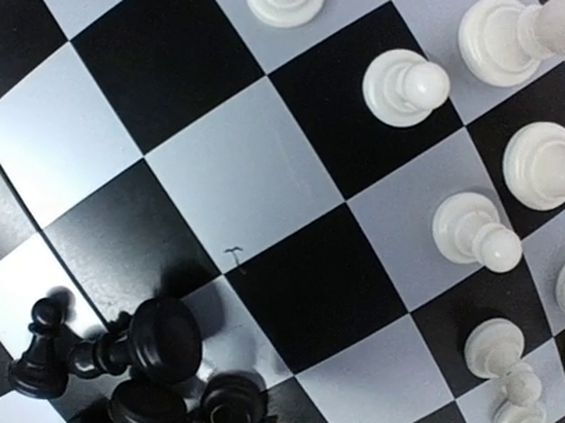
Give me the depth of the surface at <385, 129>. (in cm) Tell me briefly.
The camera is separated from the surface at <385, 129> by 9.9 centimeters.
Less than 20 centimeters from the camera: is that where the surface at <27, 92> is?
Yes
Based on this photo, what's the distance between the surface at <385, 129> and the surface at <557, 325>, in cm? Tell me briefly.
From the surface at <385, 129> to the surface at <557, 325> it is 7.2 centimeters.
